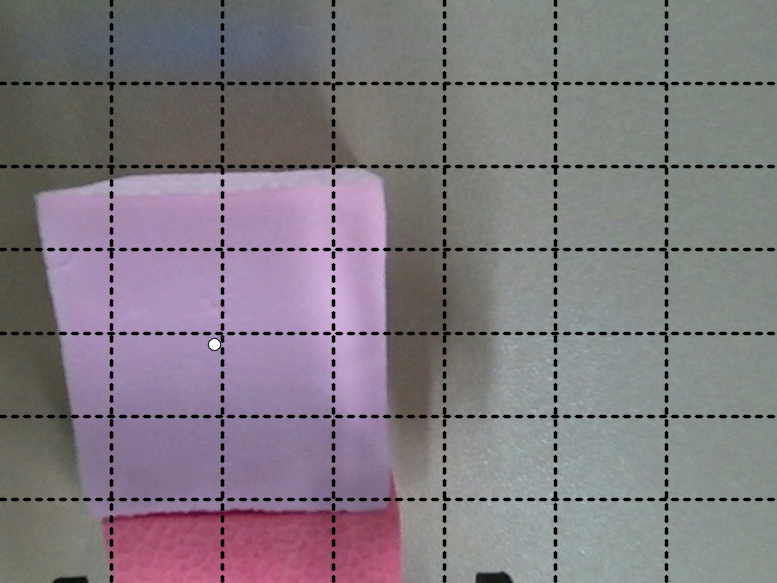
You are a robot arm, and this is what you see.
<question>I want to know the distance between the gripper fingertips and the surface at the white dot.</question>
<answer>7.6 centimeters</answer>
